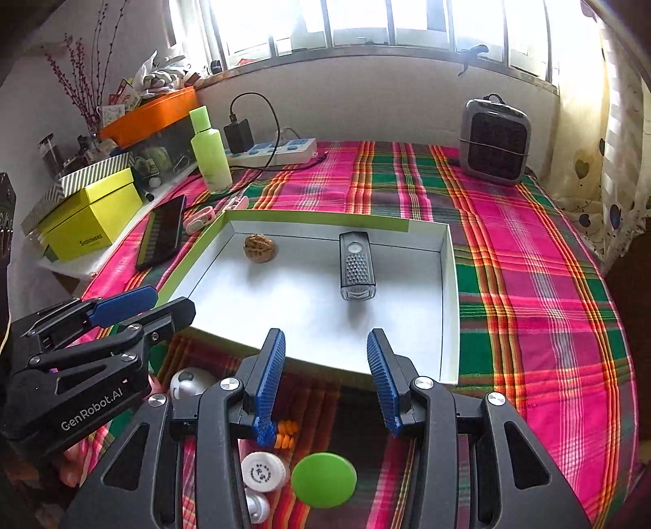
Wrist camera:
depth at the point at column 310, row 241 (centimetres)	25.9
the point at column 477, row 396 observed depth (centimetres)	13.5
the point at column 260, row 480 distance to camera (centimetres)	10.3
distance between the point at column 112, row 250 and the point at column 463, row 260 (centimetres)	54.0
